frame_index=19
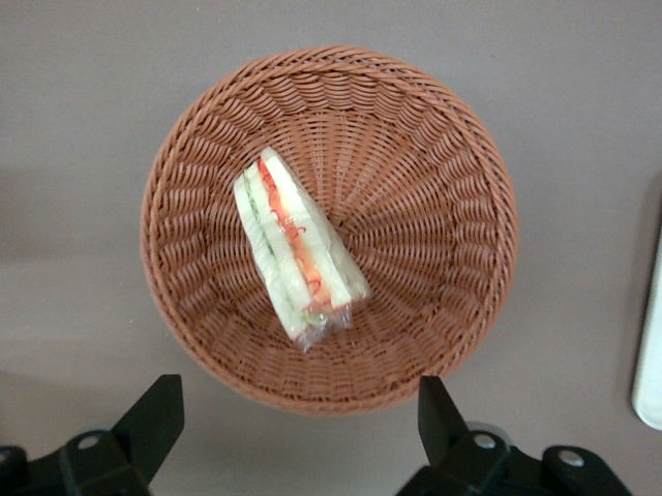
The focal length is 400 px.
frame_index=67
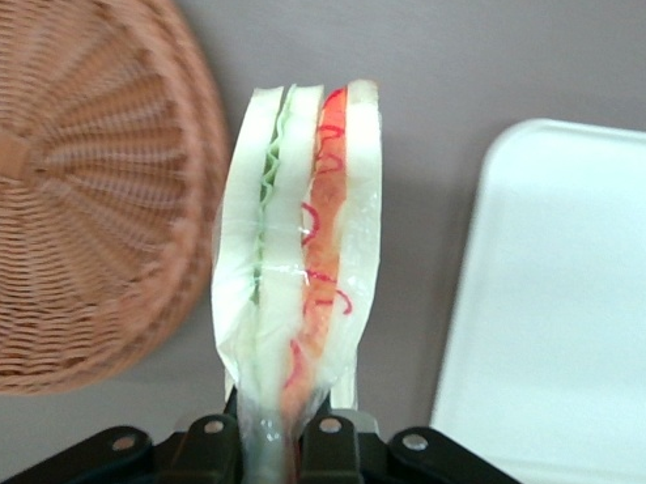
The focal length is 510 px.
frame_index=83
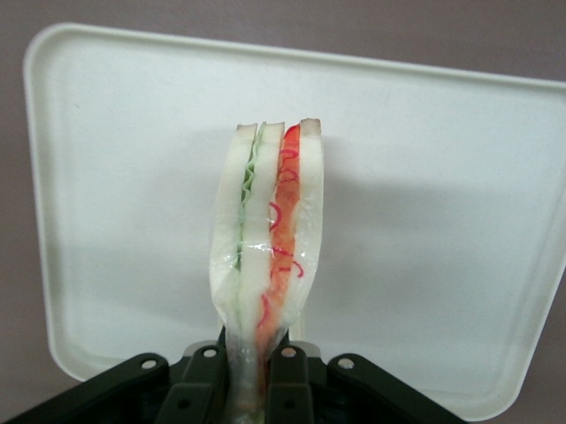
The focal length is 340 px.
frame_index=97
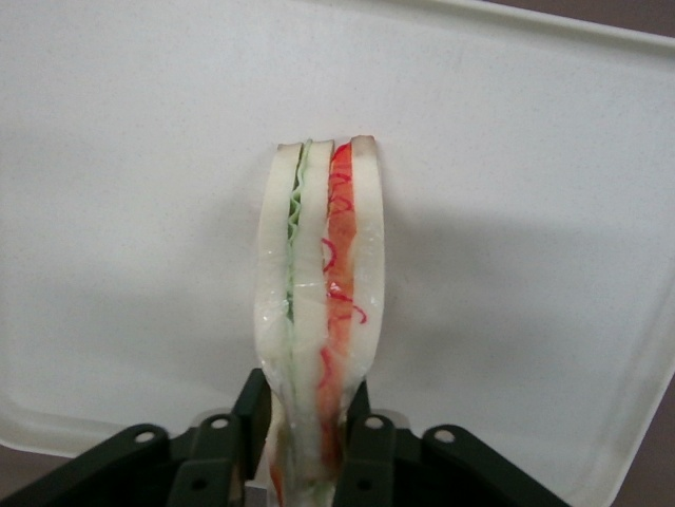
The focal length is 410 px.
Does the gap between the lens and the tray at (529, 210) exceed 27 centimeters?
no

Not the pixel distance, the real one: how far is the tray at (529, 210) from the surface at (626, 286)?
6.8 centimeters

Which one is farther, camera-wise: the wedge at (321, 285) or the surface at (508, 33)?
the surface at (508, 33)

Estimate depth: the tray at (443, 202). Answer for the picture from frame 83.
24.5 centimeters

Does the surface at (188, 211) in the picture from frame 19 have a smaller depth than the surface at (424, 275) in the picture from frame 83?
no

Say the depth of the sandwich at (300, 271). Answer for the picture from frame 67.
13.6 centimeters

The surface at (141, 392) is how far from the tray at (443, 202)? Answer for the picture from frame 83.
22.1 centimeters

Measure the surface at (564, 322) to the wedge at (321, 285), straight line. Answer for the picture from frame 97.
14.8 centimeters

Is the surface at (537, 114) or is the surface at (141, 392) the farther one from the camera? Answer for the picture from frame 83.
the surface at (537, 114)

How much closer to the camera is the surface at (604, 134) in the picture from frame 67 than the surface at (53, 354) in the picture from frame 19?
8.6 centimeters

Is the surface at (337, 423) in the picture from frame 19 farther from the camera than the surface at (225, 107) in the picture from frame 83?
yes

